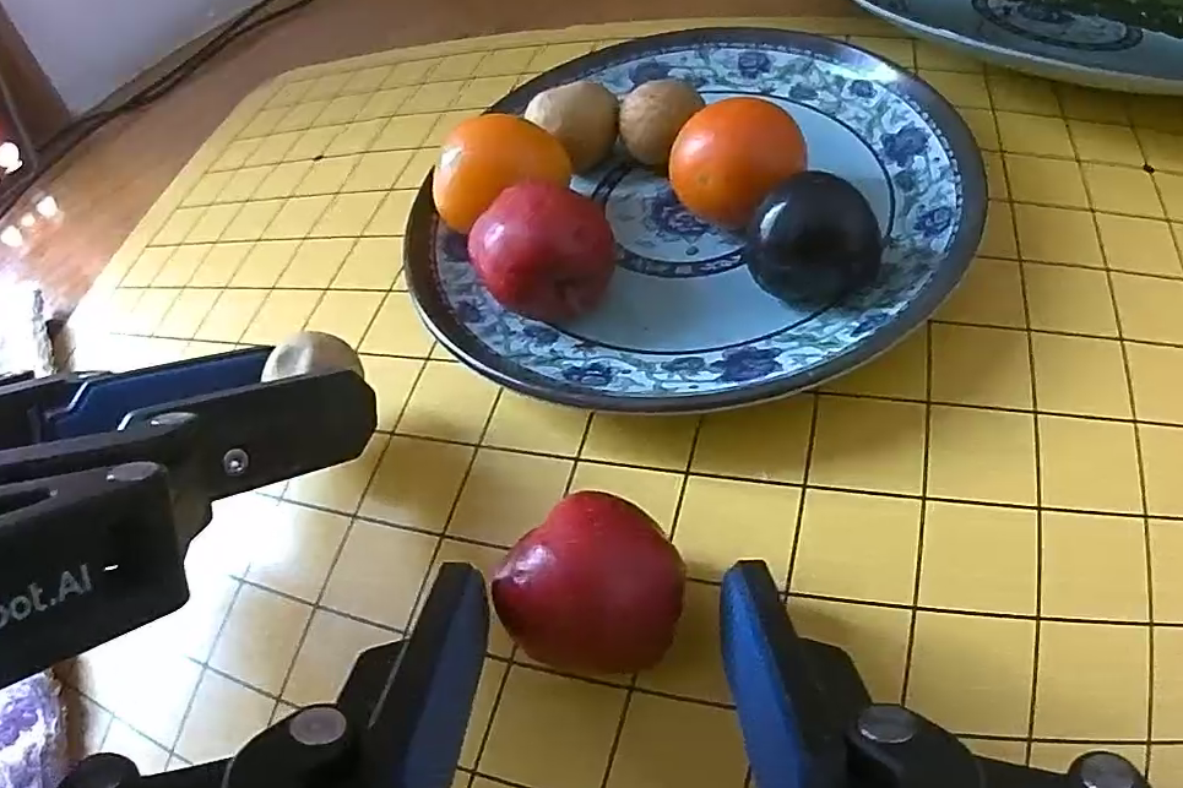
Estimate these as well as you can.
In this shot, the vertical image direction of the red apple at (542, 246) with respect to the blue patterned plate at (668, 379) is up.
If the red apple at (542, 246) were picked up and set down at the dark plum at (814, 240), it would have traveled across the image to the right.
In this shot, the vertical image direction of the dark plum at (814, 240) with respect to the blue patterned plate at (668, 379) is up.
